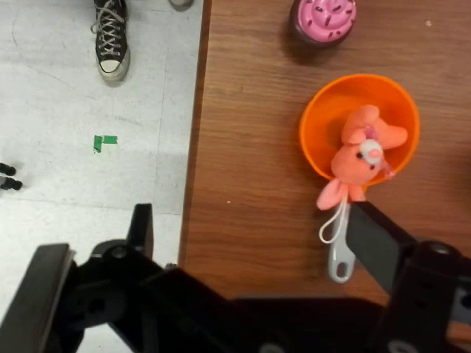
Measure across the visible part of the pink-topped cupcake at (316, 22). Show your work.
Real span ≈ 4.4 cm
Endpoints: (293, 22), (353, 22)
Apparent span = 353 - 293 = 60 px
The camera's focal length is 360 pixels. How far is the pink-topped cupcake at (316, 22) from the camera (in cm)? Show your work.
Distance from the camera = focal length * real span / apparent span = 360 * 4.4 / 60 = 26.4 cm
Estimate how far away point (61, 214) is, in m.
1.10
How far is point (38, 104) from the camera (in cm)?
109.7
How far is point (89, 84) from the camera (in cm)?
109.2
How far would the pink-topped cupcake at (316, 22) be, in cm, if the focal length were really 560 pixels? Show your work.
Distance from the camera = focal length * real span / apparent span = 560 * 4.4 / 60 = 41.1 cm
